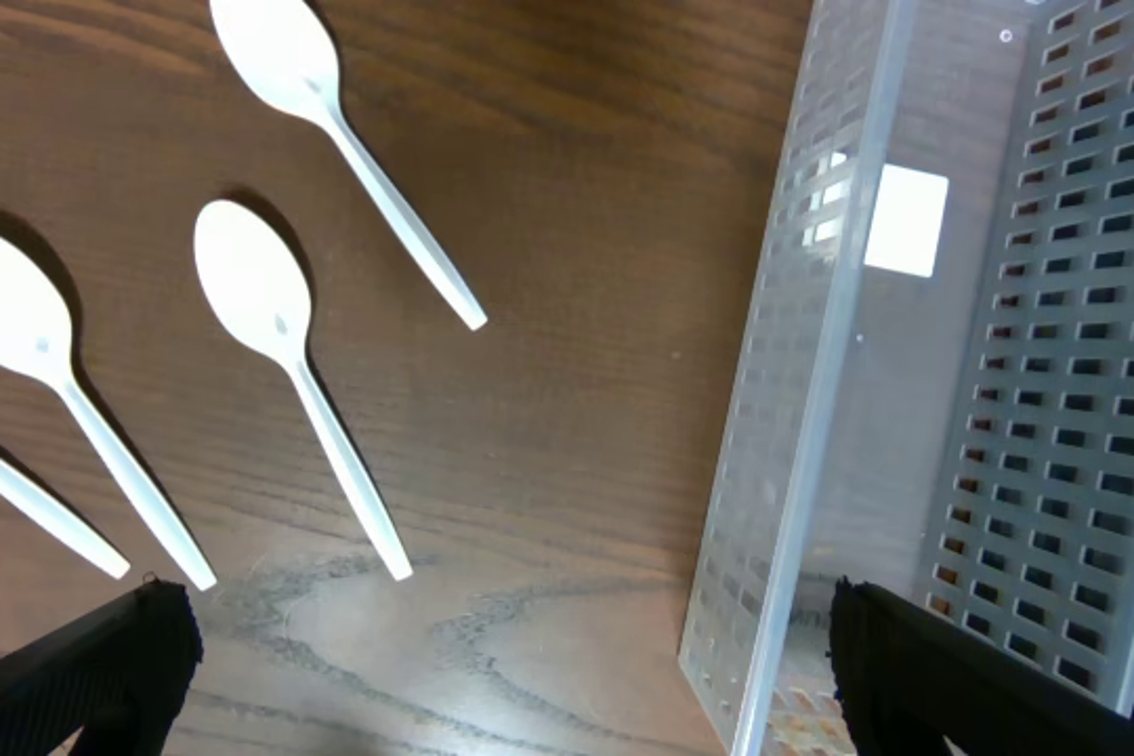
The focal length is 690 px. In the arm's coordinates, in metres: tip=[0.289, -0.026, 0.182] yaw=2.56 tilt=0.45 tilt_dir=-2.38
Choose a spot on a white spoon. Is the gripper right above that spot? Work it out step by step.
White spoon: at (274, 34)
Spot straight below the gripper: (451, 447)
Error right in the picture: about -0.072 m
Error up in the picture: about 0.162 m
Picture right, in the arm's axes = (cos(yaw), sin(yaw)) = (cos(2.56), sin(2.56)) = (-0.836, 0.549)
Picture up, in the arm's axes = (-sin(yaw), cos(yaw)) = (-0.549, -0.836)
Move = error right * picture right + error up * picture up = -0.072 * (-0.836, 0.549) + 0.162 * (-0.549, -0.836) = (-0.029, -0.175) m
Goal = tip + move = (0.289, -0.026) + (-0.029, -0.175) = (0.260, -0.201) m
Distance to move = sqrt((-0.029)^2 + (-0.175)^2) = 0.177 m
Lined up (within 0.02 m)? 0.177 >= 0.02, so no
